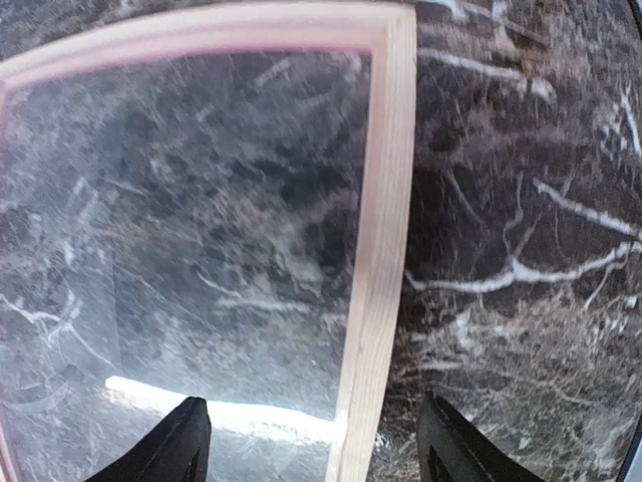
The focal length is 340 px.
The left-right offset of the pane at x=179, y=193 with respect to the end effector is 7 centimetres left.
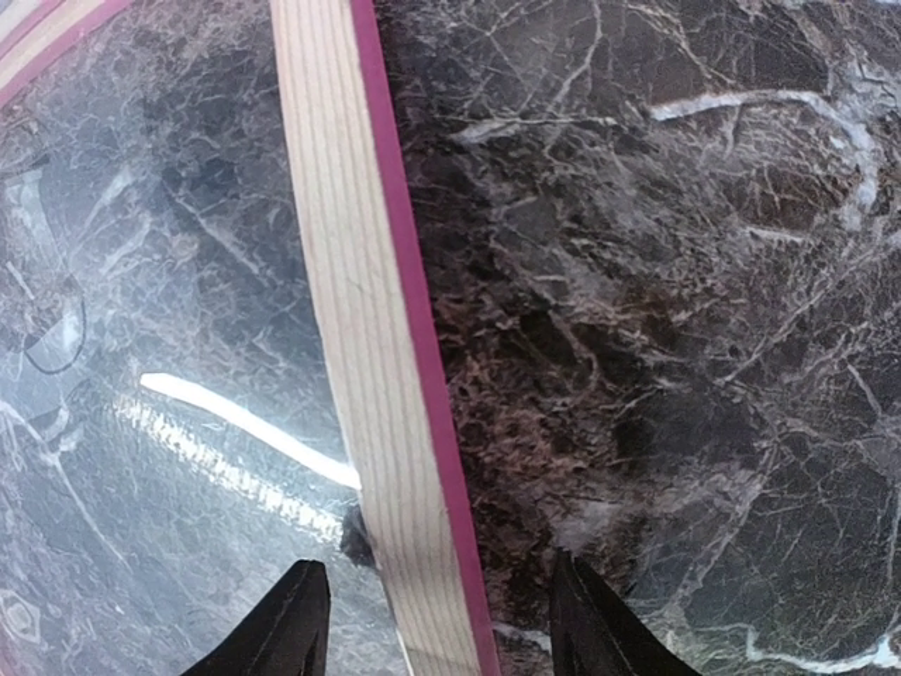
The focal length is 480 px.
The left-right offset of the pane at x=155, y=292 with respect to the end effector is 7 centimetres left.
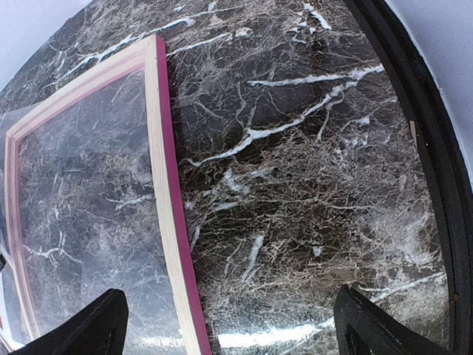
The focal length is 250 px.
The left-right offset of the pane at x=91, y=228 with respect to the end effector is 15 centimetres left.
